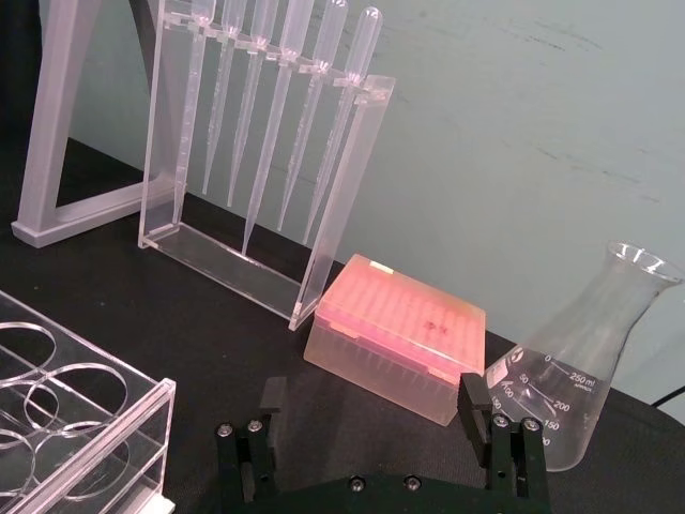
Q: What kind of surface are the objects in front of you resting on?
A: A black tabletop.
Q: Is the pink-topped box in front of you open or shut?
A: The box is shut, with its pink lid on.
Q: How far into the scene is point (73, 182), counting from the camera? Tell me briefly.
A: Point (73, 182) appears at a camera distance of 41.1 centimeters.
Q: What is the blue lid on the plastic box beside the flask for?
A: The lid is pink, not blue.
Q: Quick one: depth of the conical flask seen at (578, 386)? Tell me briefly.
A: The range from the camera to the conical flask seen at (578, 386) is 25.5 centimeters.
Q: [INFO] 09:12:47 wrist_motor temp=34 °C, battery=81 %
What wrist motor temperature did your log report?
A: 34 °C
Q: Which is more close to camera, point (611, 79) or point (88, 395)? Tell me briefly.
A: Of point (611, 79) and point (88, 395), the camera is closer to point (88, 395).
